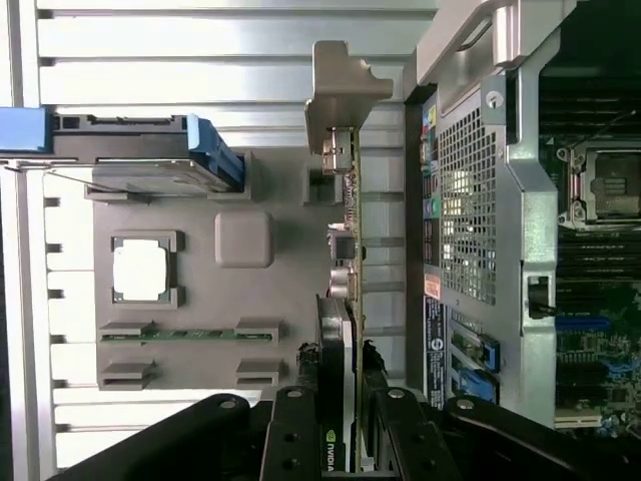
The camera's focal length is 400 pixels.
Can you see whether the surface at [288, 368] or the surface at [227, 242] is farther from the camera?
the surface at [288, 368]
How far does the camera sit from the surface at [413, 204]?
33.3 cm
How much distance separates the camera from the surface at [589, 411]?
33.6 cm
